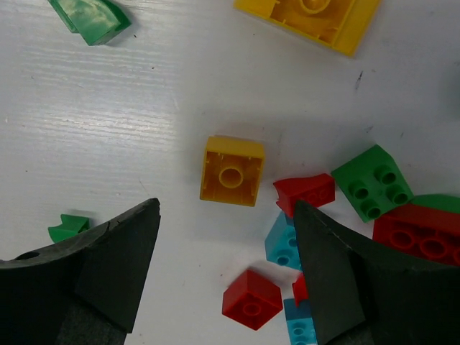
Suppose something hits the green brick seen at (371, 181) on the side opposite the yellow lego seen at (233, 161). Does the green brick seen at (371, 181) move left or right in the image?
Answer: left
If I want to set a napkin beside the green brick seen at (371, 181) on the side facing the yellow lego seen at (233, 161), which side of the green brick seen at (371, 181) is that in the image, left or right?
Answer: left
